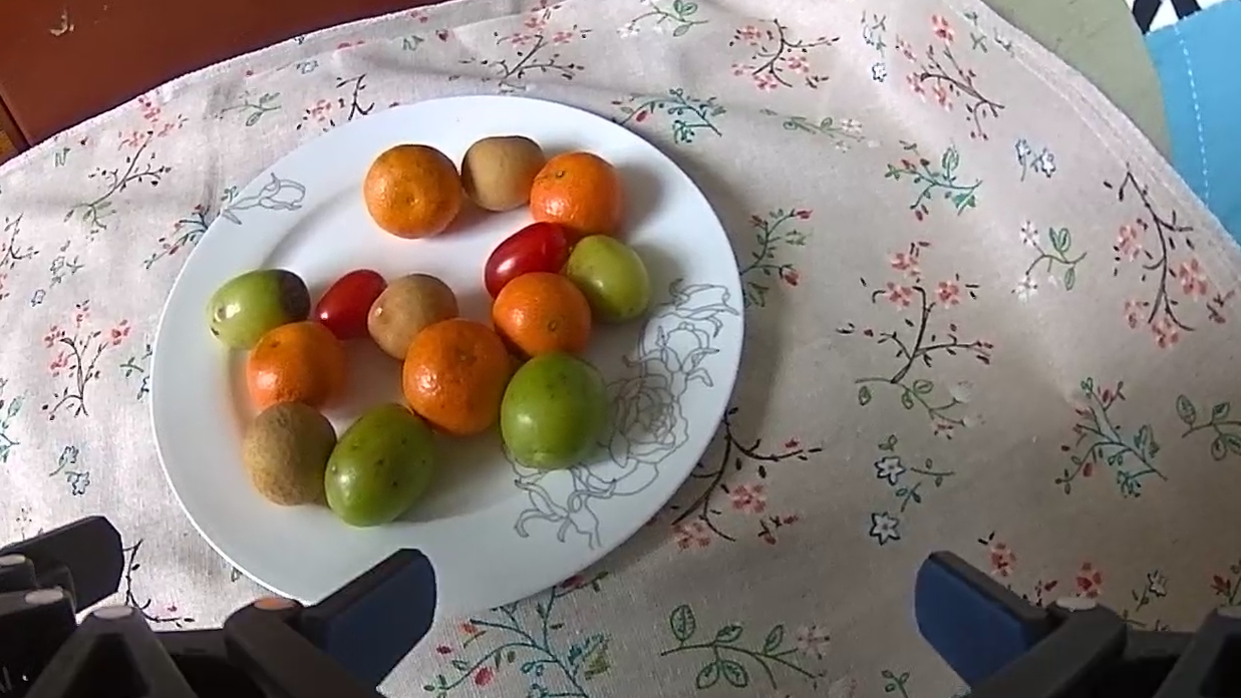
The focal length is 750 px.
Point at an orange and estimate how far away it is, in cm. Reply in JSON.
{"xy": [458, 366], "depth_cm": 20.2}
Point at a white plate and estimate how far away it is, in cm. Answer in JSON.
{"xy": [503, 530], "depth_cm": 20.1}
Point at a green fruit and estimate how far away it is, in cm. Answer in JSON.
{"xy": [380, 470], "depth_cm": 19.0}
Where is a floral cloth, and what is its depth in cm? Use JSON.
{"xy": [1010, 353], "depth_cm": 24.8}
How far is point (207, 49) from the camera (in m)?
0.294
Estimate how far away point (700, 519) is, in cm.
21.1
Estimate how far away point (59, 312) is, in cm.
24.2
